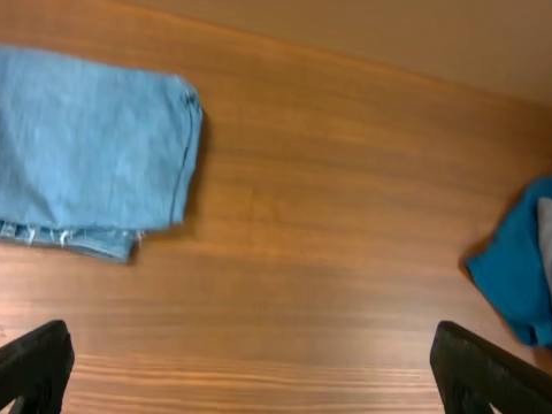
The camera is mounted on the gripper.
**Question:** How far is the point at [38, 352] from the point at [319, 55]? (Unit: cm) Roughly is fine. Just the number.
**Answer:** 65

**Question:** distance camera the point at [354, 280]
(Unit: cm) Roughly is fine. Just the number.
**Answer:** 51

**Question:** Distance from camera to the spot seen at [530, 259] minus distance to the point at [12, 349]: what is it? (Unit: cm) Roughly is fine. Just the number.
**Answer:** 53

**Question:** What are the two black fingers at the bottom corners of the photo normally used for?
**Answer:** Gripping and picking up objects

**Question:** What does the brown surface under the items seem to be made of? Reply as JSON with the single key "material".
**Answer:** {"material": "wood"}

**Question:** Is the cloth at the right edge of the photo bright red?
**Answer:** No, the cloth at the right edge is teal and grey.

**Question:** Straight-line distance, the spot seen at [530, 259] to the point at [12, 349]? (Unit: cm) Roughly is fine. Just the number.
**Answer:** 70

